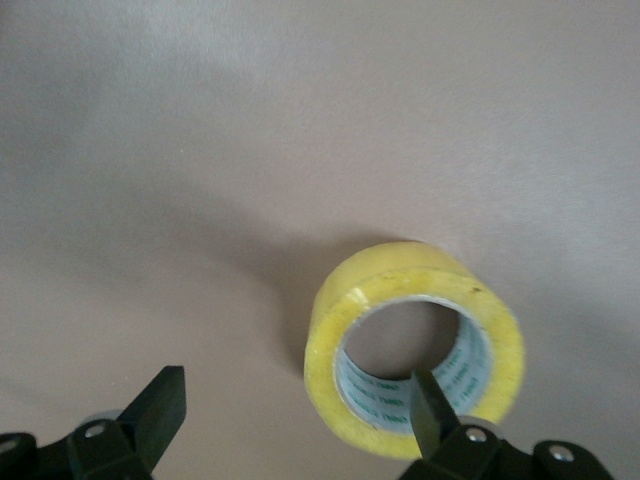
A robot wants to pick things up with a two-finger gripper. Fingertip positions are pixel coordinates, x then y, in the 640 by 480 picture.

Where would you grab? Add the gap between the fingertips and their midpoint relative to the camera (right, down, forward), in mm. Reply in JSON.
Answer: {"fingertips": [[381, 223], [406, 311]], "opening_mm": 51, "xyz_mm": [38, 13, 206]}

